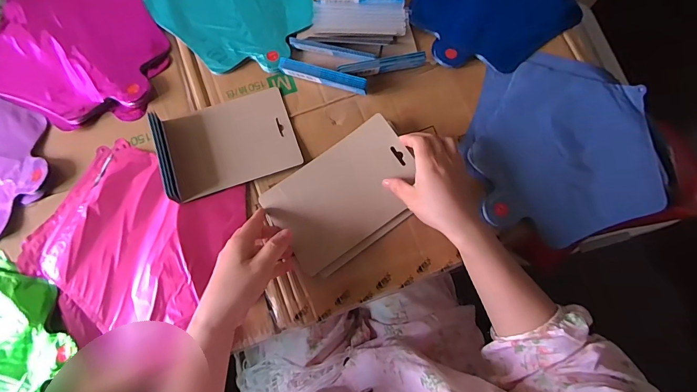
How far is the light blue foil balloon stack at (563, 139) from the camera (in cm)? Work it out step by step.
Edges: (460, 150), (656, 150)
Real size ~ 25.1 cm
Size in pixels = 656 - 460 = 196 px
Focal length ~ 380 px
Distance from the camera = focal length * real size / size in pixels = 380 * 25.1 / 196 = 48.7 cm
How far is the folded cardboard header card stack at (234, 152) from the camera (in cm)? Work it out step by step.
Edges: (158, 160), (293, 128)
Real size ~ 16.6 cm
Size in pixels = sqrt((293 - 158)**2 + (160 - 128)**2) = 139 px
Distance from the camera = focal length * real size / size in pixels = 380 * 16.6 / 139 = 45.4 cm
